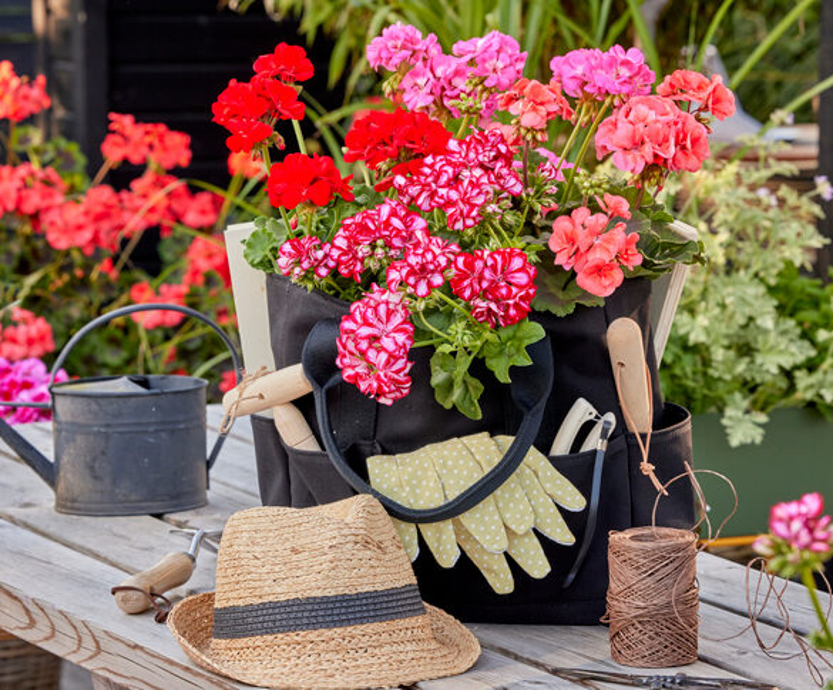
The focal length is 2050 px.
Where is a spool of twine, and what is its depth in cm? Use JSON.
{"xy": [652, 596], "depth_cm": 172.2}
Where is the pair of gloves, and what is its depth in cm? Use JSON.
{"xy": [490, 513], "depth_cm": 180.5}
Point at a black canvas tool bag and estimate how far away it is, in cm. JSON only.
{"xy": [500, 412], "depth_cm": 183.5}
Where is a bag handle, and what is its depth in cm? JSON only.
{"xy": [523, 397], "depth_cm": 179.5}
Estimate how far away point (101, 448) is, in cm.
216.9
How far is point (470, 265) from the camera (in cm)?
174.3
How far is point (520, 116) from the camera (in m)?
1.837
